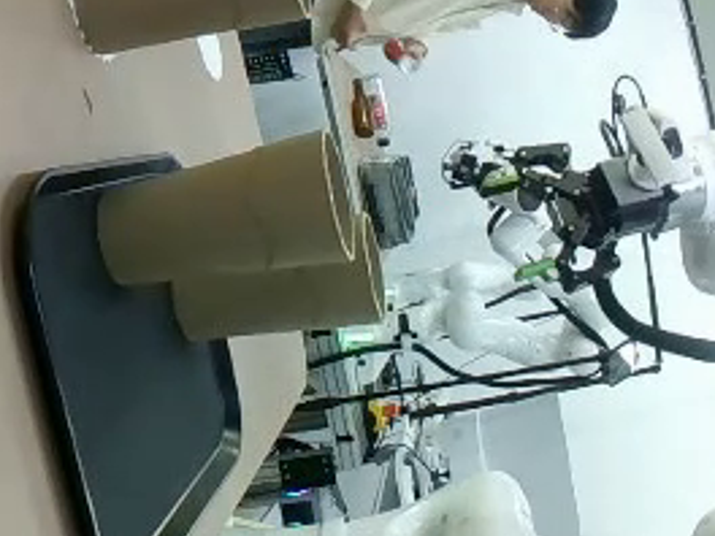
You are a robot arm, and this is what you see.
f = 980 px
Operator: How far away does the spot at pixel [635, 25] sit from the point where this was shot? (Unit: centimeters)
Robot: 356.4 cm
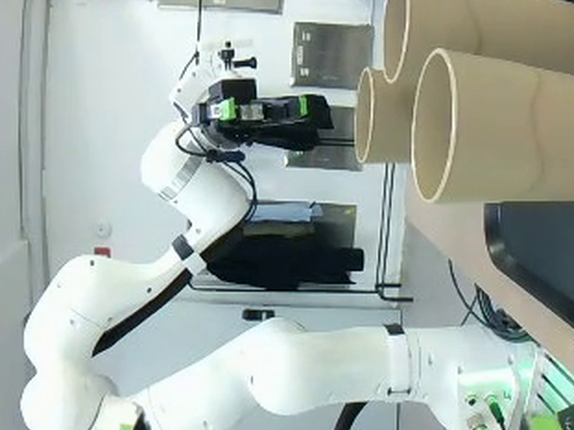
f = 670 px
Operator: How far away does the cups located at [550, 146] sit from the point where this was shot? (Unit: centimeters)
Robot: 33.0 cm
